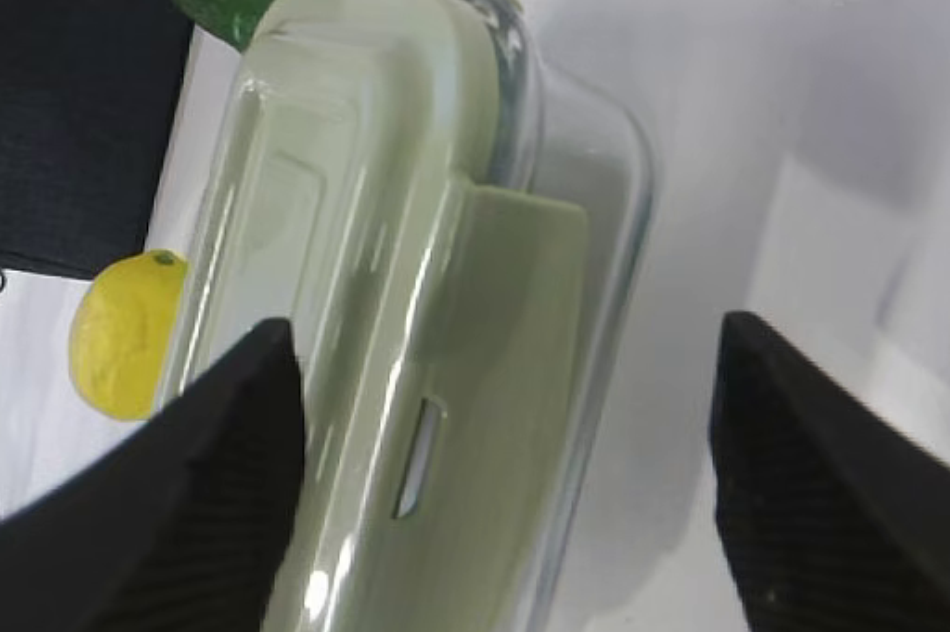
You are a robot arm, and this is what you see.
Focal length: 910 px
What is the distance that the fingertips are from the box @ 416,332? A rough figure will do.
Answer:
2cm
